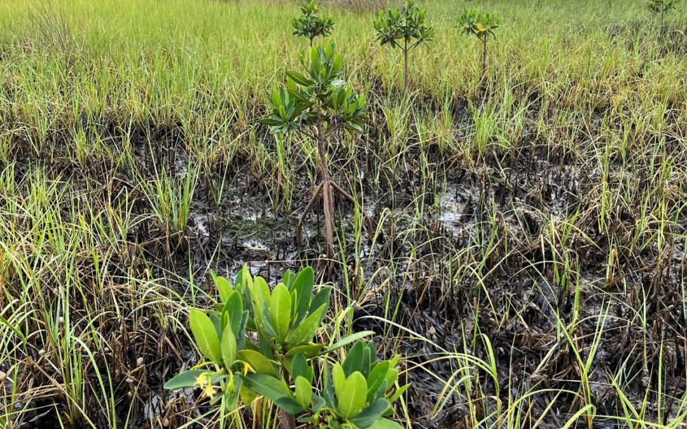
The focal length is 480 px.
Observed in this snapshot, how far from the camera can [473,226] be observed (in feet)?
6.68

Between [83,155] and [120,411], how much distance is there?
1655 mm

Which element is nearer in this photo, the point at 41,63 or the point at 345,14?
the point at 41,63

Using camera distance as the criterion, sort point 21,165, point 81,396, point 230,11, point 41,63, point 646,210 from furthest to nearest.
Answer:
point 230,11 > point 41,63 > point 21,165 > point 646,210 > point 81,396

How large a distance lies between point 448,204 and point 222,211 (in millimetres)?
1041

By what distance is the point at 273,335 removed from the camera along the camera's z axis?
2.40 feet

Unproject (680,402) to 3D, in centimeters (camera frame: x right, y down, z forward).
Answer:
(83, 47, 119)

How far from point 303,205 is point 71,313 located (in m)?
1.05

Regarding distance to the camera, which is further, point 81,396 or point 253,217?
point 253,217

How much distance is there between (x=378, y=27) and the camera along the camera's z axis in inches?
125

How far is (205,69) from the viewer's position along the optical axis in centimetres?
353

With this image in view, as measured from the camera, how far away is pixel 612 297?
5.19 feet

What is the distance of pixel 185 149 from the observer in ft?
8.96

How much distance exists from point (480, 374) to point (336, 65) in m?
1.06

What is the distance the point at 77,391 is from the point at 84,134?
6.01 feet

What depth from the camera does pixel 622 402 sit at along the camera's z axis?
1.04 m

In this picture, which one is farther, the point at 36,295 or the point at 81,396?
the point at 36,295

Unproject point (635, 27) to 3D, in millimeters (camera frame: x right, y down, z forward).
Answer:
(3467, -2223, 5730)

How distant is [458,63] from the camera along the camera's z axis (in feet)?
12.6

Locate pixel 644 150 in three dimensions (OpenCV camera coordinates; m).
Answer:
(1.58, -0.34, 2.53)

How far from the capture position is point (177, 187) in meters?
2.31

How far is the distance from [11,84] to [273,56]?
6.00 feet

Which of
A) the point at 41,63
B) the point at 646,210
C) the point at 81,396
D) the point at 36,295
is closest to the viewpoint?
the point at 81,396
